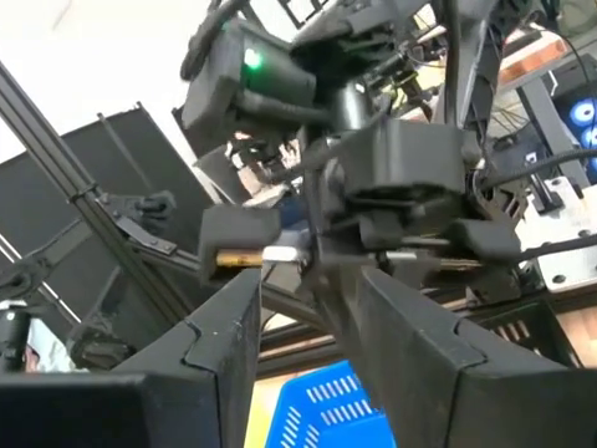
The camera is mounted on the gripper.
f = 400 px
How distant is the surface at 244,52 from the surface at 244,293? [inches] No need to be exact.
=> 7 inches
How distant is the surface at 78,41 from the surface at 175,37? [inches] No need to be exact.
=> 32 inches
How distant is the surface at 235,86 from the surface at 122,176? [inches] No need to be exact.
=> 114 inches
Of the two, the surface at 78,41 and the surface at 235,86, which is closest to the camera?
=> the surface at 235,86
